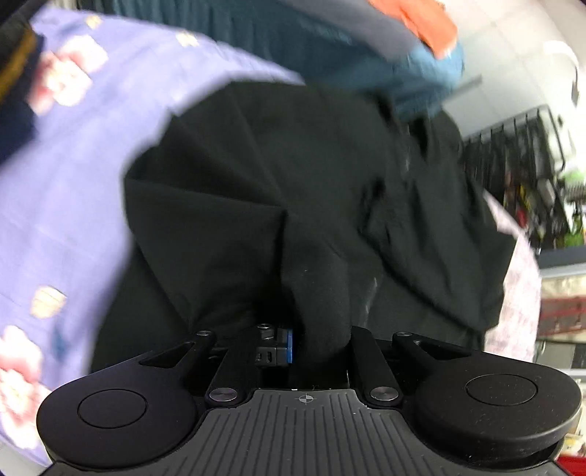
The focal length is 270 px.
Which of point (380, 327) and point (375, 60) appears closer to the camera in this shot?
point (380, 327)

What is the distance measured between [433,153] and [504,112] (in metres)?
1.159

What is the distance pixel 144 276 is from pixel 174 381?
220 millimetres

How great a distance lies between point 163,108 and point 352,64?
0.584m

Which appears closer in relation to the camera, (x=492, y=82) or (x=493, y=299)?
(x=493, y=299)

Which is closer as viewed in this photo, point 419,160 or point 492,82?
point 419,160

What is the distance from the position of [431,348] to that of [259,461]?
0.233 ft

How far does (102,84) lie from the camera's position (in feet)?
0.835

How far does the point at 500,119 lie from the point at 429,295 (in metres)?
1.353

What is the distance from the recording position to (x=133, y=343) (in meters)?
0.227

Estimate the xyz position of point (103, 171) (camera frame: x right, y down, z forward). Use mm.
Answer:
(-223, -89, 247)

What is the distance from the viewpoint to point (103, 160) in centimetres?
24.9

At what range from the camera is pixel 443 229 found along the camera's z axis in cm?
37.0

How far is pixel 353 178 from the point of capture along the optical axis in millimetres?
342

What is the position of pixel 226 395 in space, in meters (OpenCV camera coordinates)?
(-0.018, 0.038, 0.062)

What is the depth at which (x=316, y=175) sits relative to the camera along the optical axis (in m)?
0.320

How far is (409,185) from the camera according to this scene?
367 mm

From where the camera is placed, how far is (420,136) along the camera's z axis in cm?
41.3

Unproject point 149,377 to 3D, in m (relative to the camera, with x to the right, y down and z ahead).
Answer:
(-0.042, 0.036, 0.063)

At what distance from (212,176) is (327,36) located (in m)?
0.638

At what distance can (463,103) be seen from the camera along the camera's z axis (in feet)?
3.615

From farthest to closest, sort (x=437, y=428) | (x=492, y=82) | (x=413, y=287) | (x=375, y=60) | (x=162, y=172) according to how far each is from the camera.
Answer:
(x=492, y=82), (x=375, y=60), (x=413, y=287), (x=162, y=172), (x=437, y=428)

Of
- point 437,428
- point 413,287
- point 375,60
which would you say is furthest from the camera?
point 375,60
